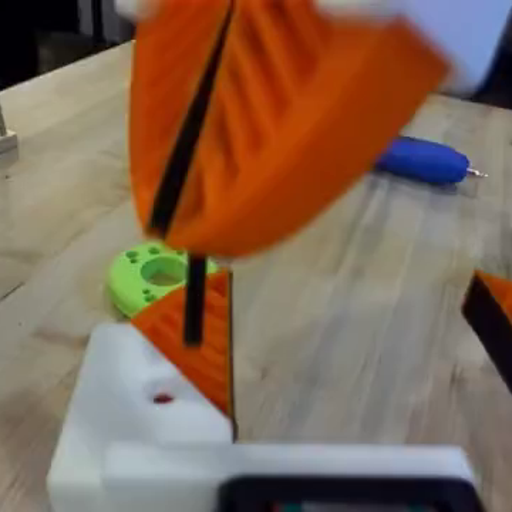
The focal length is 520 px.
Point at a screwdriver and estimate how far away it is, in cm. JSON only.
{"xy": [418, 158], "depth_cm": 60.8}
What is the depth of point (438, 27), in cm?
9.1
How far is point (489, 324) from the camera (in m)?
0.123
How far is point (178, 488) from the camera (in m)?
0.104
